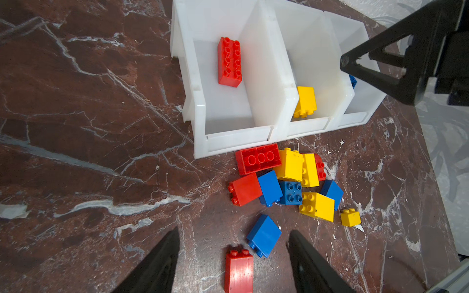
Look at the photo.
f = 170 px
planar end effector move to the long red brick near (229, 62):
0.3cm to the left and 8.1cm up
lateral correction for the blue brick near (263, 234):
4.2cm to the right
tool tip to the long red brick near (229, 62) along axis:
20.6cm
remaining TCP advance to the blue brick near (263, 234):
8.6cm
